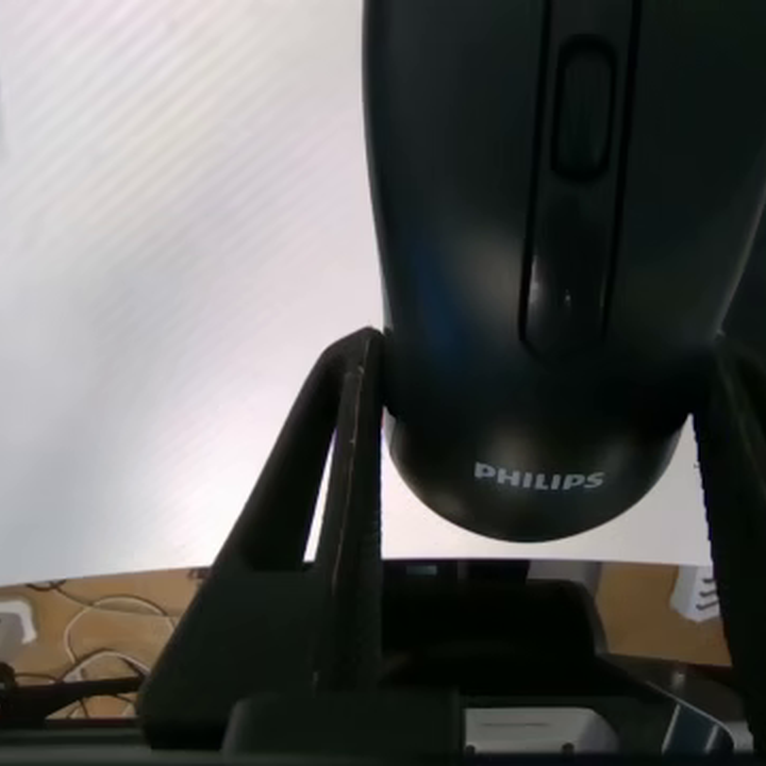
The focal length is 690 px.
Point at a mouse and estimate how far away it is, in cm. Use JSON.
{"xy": [579, 118], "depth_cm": 8.3}
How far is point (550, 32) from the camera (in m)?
0.079
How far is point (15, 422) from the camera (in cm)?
27.0
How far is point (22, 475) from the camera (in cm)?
28.1
